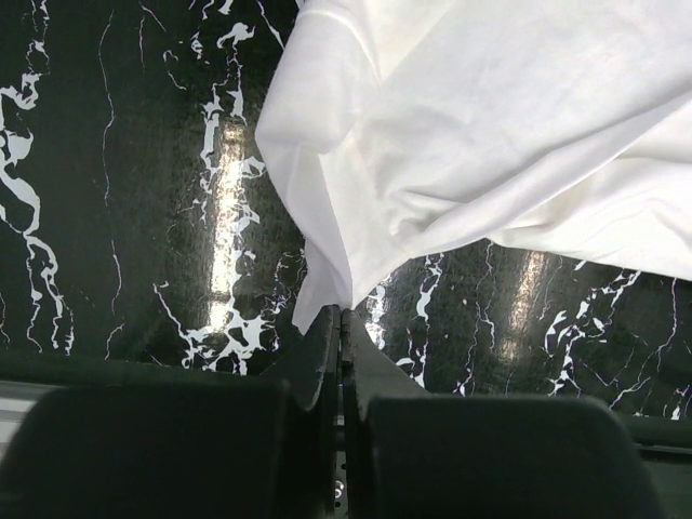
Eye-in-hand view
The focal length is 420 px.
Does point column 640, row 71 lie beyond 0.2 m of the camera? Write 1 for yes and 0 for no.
1

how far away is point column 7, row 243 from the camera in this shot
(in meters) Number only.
0.27

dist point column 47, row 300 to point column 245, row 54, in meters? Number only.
0.21

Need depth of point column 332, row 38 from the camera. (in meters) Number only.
0.22

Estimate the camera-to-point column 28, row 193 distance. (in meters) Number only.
0.26

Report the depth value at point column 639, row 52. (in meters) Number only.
0.26

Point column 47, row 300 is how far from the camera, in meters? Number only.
0.29

